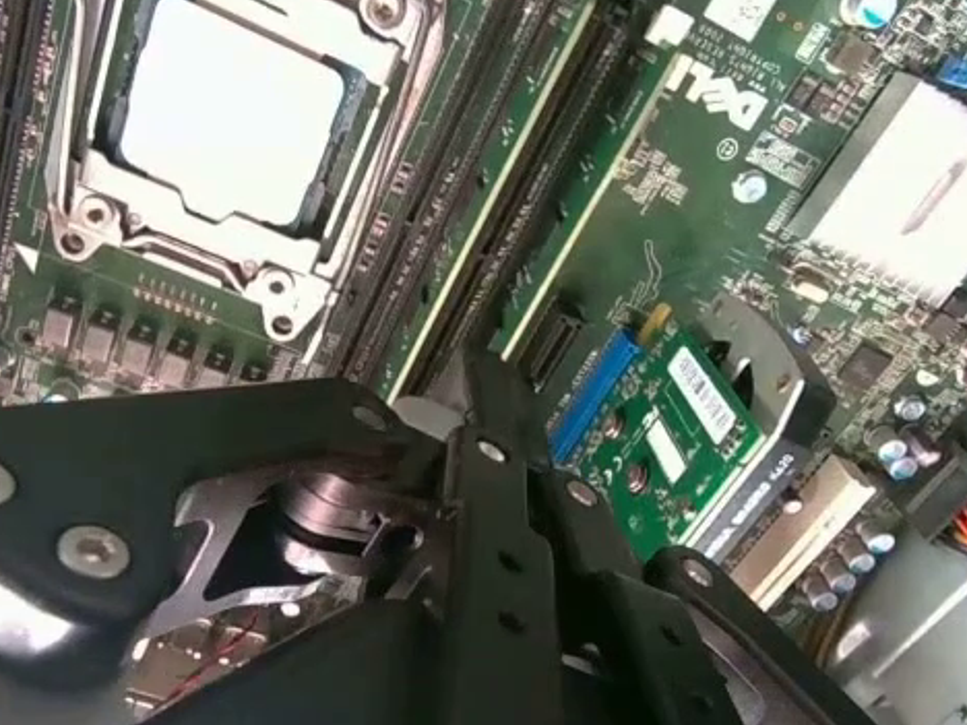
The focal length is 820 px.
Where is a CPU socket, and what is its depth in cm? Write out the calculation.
Position in the image: (240, 118)
Edges: (95, 41), (394, 157)
Size in pixels = sqrt((394 - 95)^2 + (157 - 41)^2) = 321 px
Actual size ≈ 7.0 cm
Distance from the camera = focal length * actual size / size in pixels = 820 * 7.0 / 321 = 17.9 cm
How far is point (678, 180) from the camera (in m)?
0.20
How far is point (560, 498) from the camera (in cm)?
13.0
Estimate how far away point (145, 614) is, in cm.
7.2
